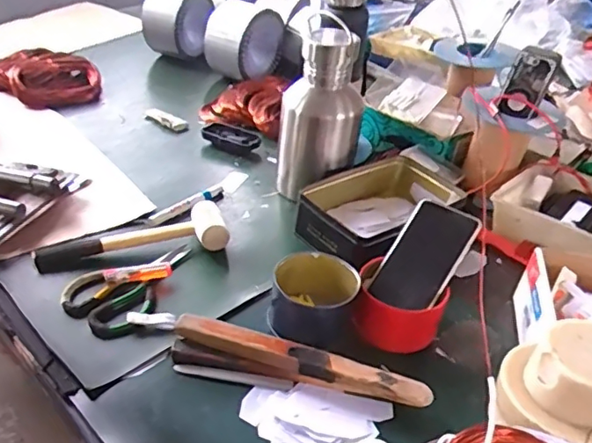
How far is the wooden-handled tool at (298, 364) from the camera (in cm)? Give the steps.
Opposite edges: (127, 314), (433, 401)
Real size parallel to the image plane ≈ 35.0 cm
Size in pixels = √((433 - 127)² + (401 - 314)²) = 318 px
Focal length ≈ 550 px
Depth = focal length × real size / size in pixels = 550 × 35.0 / 318 = 60.5 cm
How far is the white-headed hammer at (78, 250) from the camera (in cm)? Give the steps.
Opposite edges: (35, 252), (226, 226)
Real size parallel to the image plane ≈ 26.1 cm
Size in pixels = √((226 - 35)² + (252 - 226)²) = 193 px
Depth = focal length × real size / size in pixels = 550 × 26.1 / 193 = 74.4 cm
